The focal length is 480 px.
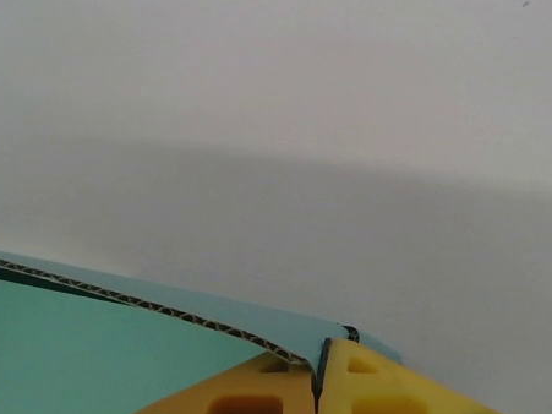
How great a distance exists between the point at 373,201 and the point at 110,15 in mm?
281

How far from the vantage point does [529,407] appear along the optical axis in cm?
17.7

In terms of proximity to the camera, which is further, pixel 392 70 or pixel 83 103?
pixel 83 103

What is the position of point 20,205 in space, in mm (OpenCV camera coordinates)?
(-166, -1, 327)

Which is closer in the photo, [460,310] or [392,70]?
[460,310]

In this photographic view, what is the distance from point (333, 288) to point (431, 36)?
15.9 cm

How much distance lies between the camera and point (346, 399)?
7.0 cm

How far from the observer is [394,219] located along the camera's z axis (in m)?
0.23

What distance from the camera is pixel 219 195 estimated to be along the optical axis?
273mm

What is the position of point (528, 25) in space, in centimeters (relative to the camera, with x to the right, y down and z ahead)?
(14.0, -10.1, 25.0)

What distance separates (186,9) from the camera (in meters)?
0.36

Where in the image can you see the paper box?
(60, 359)

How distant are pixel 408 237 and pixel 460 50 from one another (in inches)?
4.57

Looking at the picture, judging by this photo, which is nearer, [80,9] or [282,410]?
[282,410]

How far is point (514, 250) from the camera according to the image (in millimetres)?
203

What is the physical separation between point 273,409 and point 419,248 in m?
0.16

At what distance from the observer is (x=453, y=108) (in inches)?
9.61

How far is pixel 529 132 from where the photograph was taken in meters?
0.22
